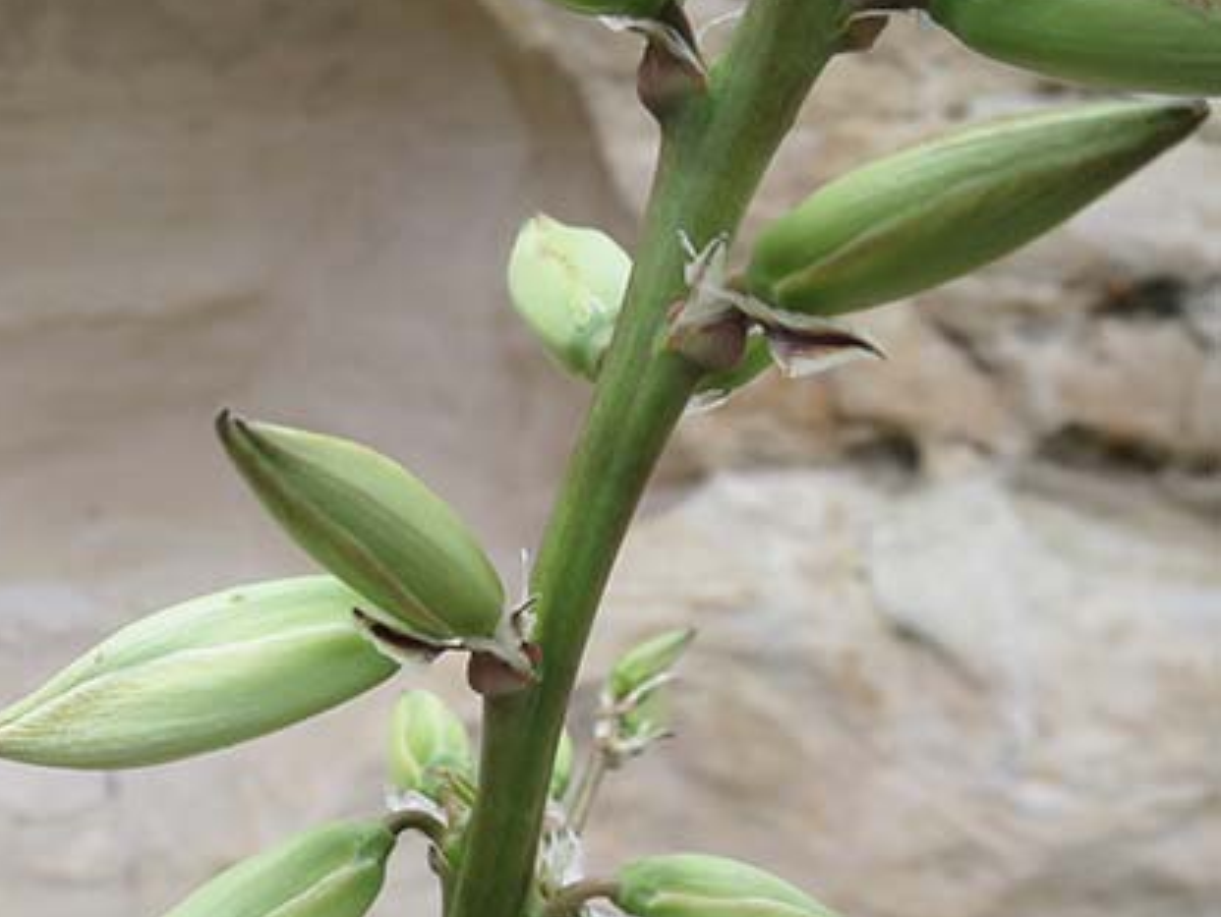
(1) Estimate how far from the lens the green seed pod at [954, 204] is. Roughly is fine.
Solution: roughly 28 centimeters
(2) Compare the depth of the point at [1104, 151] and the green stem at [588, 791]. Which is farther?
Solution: the green stem at [588, 791]
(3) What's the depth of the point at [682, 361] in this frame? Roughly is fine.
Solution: roughly 29 centimeters
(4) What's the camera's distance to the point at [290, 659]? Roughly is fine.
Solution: roughly 31 centimeters
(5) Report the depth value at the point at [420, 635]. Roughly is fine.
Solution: roughly 30 centimeters
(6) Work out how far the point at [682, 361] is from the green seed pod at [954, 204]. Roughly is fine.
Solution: roughly 3 centimeters
